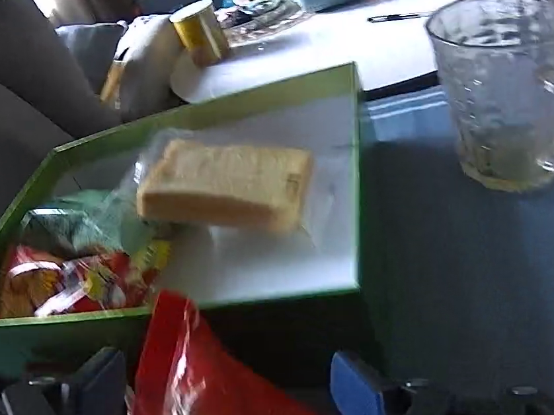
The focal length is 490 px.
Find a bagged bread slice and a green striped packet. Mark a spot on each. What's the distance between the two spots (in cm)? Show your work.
Bagged bread slice: pixel (229, 189), depth ~ 30.3 cm
Green striped packet: pixel (83, 225), depth ~ 32.6 cm
Gap in the image plane ~ 10.1 cm
Depth gap = 32.6 - 30.3 = 2.3 cm
Straight-line distance = sqrt(gap in the image plane**2 + depth gap**2) = sqrt(10.1**2 + 2.3**2) = 10.4 cm
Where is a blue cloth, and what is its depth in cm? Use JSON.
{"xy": [519, 305], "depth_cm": 20.6}
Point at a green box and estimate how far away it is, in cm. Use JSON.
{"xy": [63, 331], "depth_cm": 23.6}
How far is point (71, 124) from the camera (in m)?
0.66
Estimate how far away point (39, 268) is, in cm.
30.7
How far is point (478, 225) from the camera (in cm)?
25.2
